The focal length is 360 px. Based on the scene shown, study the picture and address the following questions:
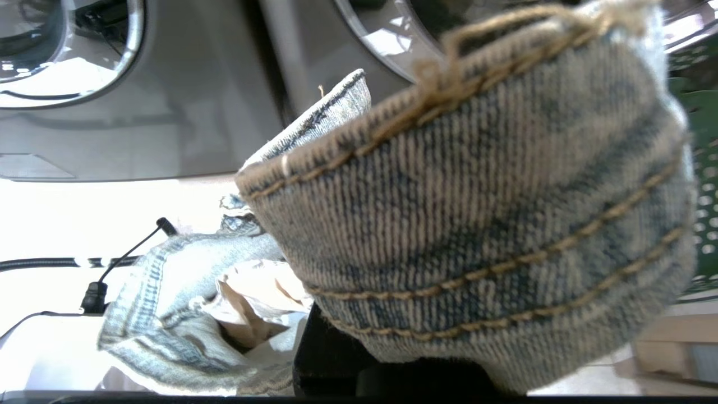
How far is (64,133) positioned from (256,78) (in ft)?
1.16

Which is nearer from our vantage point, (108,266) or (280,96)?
(280,96)

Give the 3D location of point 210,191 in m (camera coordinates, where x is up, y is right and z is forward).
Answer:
(0.022, -0.325, 0.797)

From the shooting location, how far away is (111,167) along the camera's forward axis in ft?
2.35

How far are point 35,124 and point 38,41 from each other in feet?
0.71

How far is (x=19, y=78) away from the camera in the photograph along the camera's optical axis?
46.5cm

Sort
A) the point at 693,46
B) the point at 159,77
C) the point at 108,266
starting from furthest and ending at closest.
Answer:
the point at 108,266 > the point at 159,77 > the point at 693,46

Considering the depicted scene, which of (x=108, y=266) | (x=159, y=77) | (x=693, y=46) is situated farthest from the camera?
(x=108, y=266)

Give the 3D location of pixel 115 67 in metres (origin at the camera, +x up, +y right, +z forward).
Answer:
(0.172, -0.313, 0.465)

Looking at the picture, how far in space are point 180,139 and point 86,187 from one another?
13.09 inches

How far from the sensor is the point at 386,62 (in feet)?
1.45

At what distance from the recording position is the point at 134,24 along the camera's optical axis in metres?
0.41

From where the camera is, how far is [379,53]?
1.414ft

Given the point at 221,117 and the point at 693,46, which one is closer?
the point at 693,46

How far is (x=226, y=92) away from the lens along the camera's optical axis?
54.4 cm

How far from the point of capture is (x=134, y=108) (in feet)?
1.81

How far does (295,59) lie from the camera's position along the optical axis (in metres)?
0.47

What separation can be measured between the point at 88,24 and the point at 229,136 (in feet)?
0.87

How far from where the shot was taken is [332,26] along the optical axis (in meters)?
0.40

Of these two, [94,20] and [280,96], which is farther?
[280,96]

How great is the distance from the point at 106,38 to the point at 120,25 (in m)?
0.03

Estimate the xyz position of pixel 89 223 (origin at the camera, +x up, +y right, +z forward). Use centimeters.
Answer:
(-4.7, -57.6, 77.2)

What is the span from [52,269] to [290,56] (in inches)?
26.93
